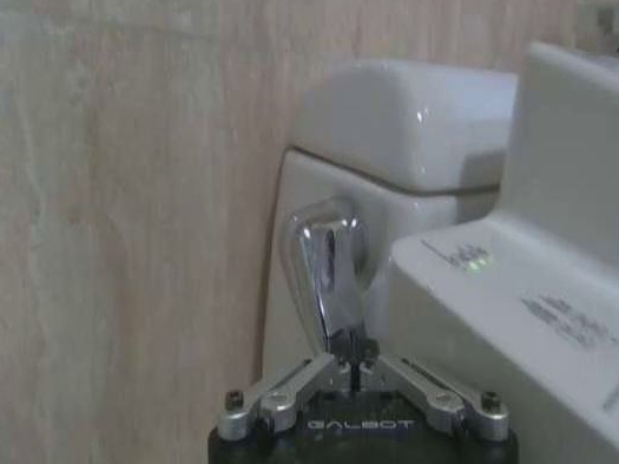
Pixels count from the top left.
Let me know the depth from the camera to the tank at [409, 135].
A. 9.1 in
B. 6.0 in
A
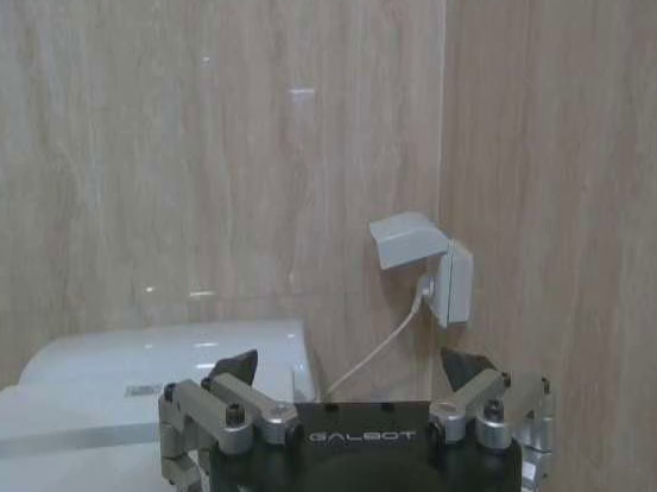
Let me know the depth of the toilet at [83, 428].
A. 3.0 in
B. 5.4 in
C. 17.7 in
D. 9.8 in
C
